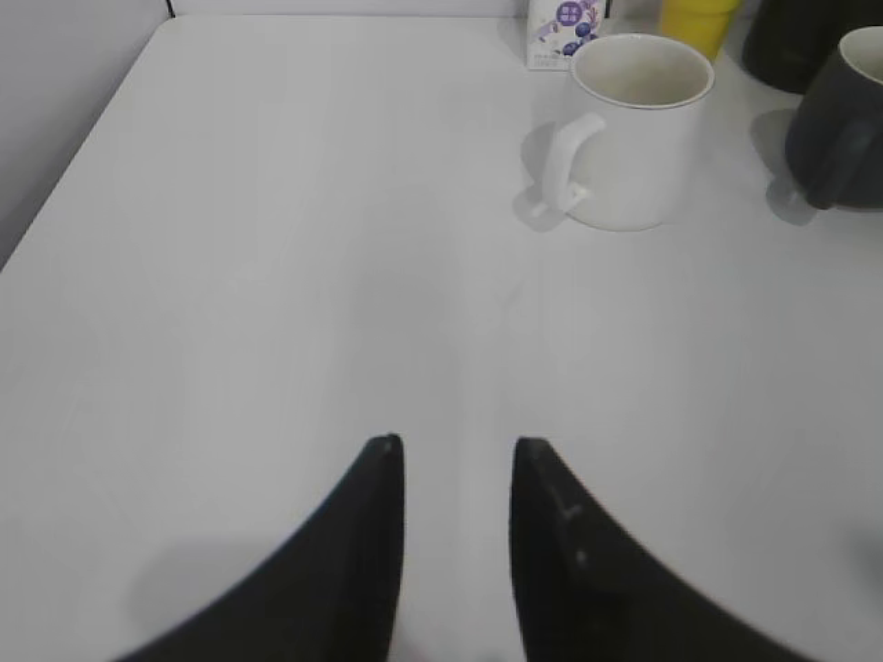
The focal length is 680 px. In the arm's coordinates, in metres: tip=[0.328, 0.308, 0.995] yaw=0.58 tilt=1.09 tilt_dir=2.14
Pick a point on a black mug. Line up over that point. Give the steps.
Black mug: pixel (835, 134)
Where the gripper would land: below the image
Offset right in the image: about 0.227 m
Offset up in the image: about 0.288 m
Image right, in the arm's axes = (cos(yaw), sin(yaw)) = (cos(0.58), sin(0.58)) = (0.836, 0.548)
Image up, in the arm's axes = (-sin(yaw), cos(yaw)) = (-0.548, 0.836)
Move = offset right * image right + offset up * image up = 0.227 * (0.836, 0.548) + 0.288 * (-0.548, 0.836) = (0.032, 0.365) m
Target = tip + move = (0.328, 0.308) + (0.032, 0.365) = (0.360, 0.673) m
Distance to move = sqrt(0.032^2 + 0.365^2) = 0.366 m
Lined up before the move (within 0.02 m)? 0.366 >= 0.02, so no
